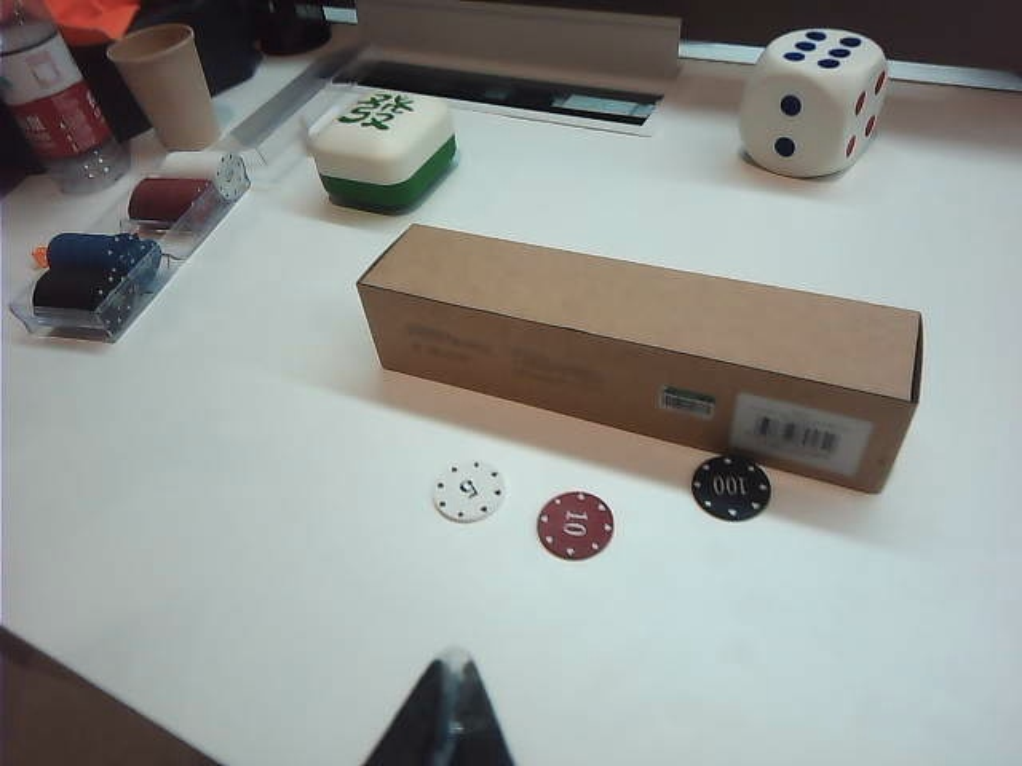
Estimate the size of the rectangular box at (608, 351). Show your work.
Physical size ≈ 28.8 cm
Edge pixels: (365, 308), (915, 405)
Apparent size = √((915 - 365)² + (405 - 308)²) = 558 px
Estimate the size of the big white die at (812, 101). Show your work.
Physical size ≈ 10.1 cm
Edge pixels: (746, 85), (876, 117)
Apparent size = √((876 - 746)² + (117 - 85)²) = 134 px
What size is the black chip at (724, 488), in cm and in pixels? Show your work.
Physical size ≈ 3.8 cm
Edge pixels: (692, 488), (770, 488)
Apparent size = 770 - 692 = 78 px
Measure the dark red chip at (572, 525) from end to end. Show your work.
Physical size ≈ 3.8 cm
Edge pixels: (537, 525), (612, 525)
Apparent size = 612 - 537 = 75 px
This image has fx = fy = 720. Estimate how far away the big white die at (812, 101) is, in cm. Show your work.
Distance from the camera = focal length × physical size / apparent size = 720 × 10.1 / 134 = 54.3 cm
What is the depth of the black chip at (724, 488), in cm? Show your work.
Distance from the camera = focal length × physical size / apparent size = 720 × 3.8 / 78 = 35.1 cm
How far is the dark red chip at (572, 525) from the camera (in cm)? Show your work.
Distance from the camera = focal length × physical size / apparent size = 720 × 3.8 / 75 = 36.5 cm
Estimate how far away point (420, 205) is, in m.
0.59
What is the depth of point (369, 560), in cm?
36.3
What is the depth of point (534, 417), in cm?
41.9
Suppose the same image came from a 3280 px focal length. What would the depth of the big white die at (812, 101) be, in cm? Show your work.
Distance from the camera = focal length × physical size / apparent size = 3280 × 10.1 / 134 = 247.2 cm
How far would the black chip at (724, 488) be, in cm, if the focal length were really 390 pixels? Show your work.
Distance from the camera = focal length × physical size / apparent size = 390 × 3.8 / 78 = 19.0 cm
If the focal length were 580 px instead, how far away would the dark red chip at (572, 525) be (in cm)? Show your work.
Distance from the camera = focal length × physical size / apparent size = 580 × 3.8 / 75 = 29.4 cm
